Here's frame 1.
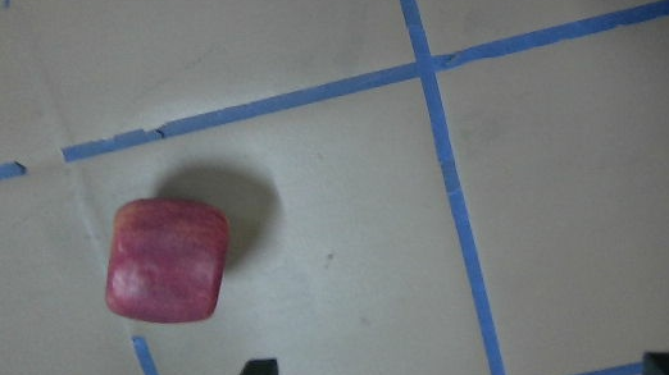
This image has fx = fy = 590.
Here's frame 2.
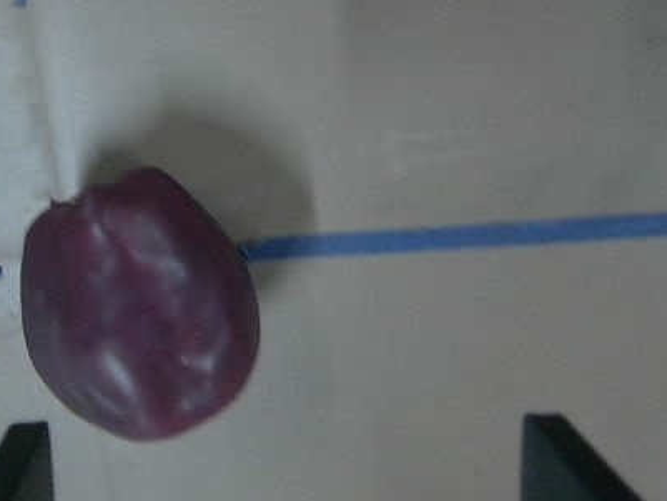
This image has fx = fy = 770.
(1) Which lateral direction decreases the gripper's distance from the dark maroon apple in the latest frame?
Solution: left
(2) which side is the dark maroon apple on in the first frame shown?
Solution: left
